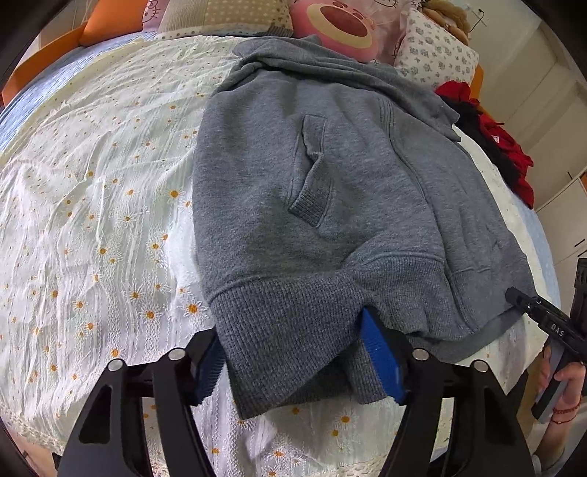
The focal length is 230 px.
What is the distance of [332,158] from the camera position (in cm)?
16.7

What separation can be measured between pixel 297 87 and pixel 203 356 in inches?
10.85

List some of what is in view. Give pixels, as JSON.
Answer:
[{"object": "daisy bedspread", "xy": [92, 220]}]

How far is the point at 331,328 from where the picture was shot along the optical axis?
0.329 feet

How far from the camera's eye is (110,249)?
0.115m

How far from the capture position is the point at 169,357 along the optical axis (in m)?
0.066

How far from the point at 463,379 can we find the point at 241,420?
0.355 feet

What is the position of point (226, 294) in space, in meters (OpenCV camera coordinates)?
(-0.029, 0.018, 0.092)

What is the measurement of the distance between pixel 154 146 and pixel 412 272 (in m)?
0.232

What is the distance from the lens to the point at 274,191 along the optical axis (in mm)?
133

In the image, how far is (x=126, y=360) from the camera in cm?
9.4

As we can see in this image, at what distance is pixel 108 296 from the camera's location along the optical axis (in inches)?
4.12

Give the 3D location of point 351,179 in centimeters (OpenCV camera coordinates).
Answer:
(4.2, -5.6, 16.3)

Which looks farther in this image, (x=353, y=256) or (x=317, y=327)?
(x=353, y=256)

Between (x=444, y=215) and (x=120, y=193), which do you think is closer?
(x=120, y=193)

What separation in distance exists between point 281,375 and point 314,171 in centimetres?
12.4

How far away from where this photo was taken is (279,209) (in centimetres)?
12.7

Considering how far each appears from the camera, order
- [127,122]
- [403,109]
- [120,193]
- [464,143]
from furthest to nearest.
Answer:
[464,143], [403,109], [127,122], [120,193]
